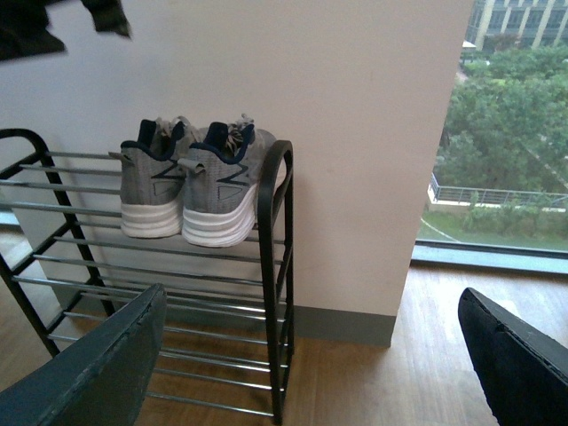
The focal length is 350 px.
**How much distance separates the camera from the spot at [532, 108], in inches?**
35.0in

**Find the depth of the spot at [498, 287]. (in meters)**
1.083m

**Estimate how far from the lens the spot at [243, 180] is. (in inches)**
16.0in

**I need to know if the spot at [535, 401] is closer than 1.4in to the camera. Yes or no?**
no

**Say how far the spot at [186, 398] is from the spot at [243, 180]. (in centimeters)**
62.3cm

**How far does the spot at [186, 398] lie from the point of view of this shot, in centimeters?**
79.6cm

